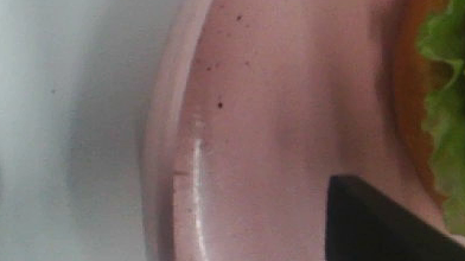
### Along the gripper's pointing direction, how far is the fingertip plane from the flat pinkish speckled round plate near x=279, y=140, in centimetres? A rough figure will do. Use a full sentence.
Depth-wise, along the approach, the flat pinkish speckled round plate near x=279, y=140 lies in front of the fingers by 4cm.

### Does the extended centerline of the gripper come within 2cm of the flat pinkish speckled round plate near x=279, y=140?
Nope

